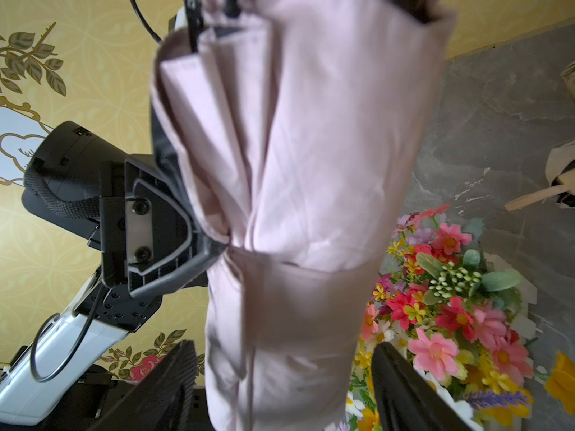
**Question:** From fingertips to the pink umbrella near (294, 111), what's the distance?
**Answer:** 0.084 m

